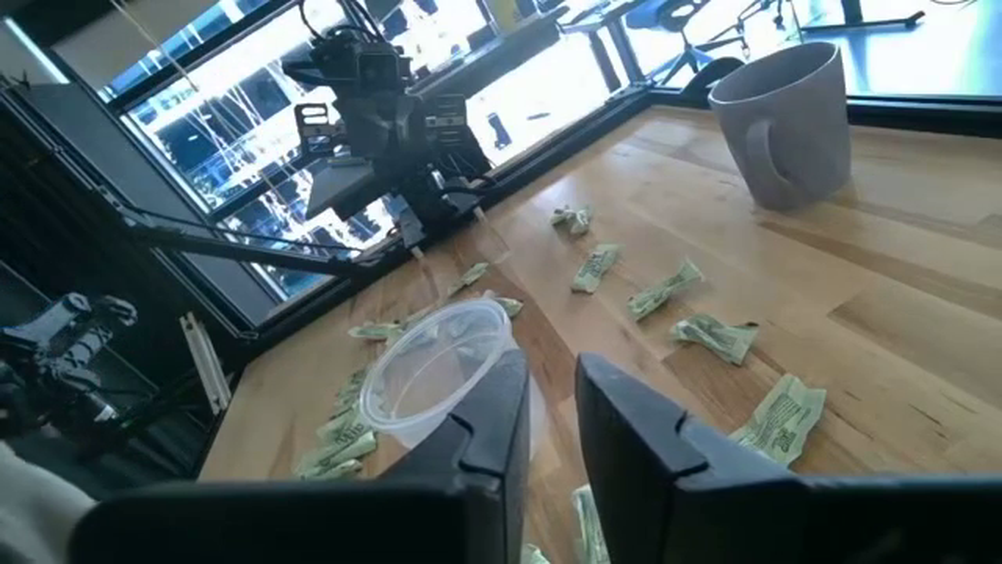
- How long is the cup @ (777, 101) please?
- 12 centimeters.
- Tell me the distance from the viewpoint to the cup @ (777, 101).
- 34 centimeters.
